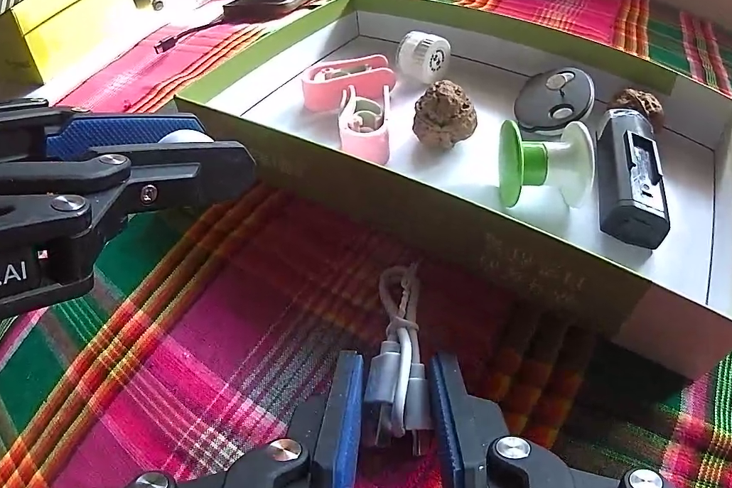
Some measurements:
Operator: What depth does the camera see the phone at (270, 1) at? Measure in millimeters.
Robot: 308 millimeters.
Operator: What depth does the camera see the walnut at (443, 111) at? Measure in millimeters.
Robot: 170 millimeters.
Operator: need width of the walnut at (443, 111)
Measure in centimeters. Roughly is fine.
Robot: 3 centimeters.
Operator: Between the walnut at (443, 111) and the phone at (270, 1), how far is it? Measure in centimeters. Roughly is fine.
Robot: 24 centimeters.
